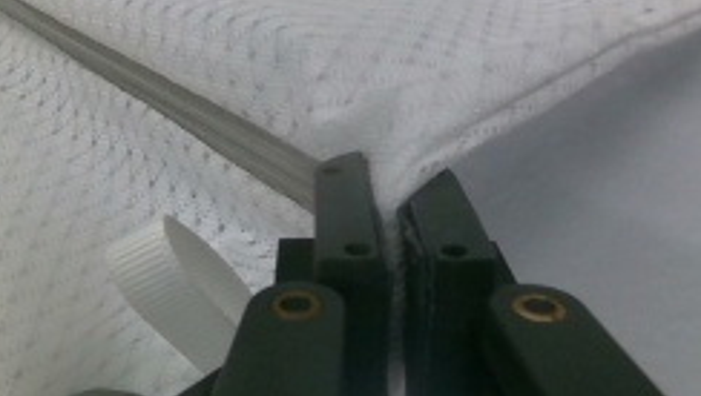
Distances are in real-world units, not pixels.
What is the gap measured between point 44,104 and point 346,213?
0.446 ft

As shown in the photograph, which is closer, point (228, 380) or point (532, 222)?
point (228, 380)

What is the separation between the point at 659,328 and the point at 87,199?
0.473 feet

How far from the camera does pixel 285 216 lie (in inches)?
5.32

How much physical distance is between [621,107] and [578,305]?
113 millimetres

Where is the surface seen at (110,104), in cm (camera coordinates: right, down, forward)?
(-6.9, -2.7, 17.5)

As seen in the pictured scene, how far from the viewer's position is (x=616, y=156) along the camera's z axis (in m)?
0.16

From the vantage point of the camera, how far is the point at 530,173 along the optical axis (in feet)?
0.54

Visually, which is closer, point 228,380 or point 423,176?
point 228,380

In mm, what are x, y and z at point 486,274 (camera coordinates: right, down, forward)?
(17, 9, 77)

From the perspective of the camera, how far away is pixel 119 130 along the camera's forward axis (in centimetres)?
17.1

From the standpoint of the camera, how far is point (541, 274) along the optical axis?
152 millimetres

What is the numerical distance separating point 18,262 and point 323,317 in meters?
0.13

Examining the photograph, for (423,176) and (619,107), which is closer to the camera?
(423,176)

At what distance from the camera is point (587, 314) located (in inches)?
2.78

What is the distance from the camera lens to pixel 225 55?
0.16 m

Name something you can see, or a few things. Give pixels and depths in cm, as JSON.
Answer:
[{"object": "zipper", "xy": [56, 35], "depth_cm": 18.8}]

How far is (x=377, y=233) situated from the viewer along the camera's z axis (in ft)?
0.27
